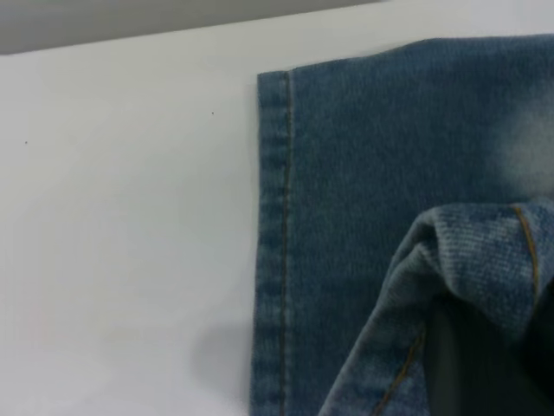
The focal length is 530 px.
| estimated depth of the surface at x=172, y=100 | 27.7 cm |
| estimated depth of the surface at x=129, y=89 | 27.8 cm |
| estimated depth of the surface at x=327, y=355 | 22.9 cm |
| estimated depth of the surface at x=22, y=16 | 30.7 cm |
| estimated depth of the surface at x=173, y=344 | 23.5 cm |
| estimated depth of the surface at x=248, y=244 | 25.1 cm |
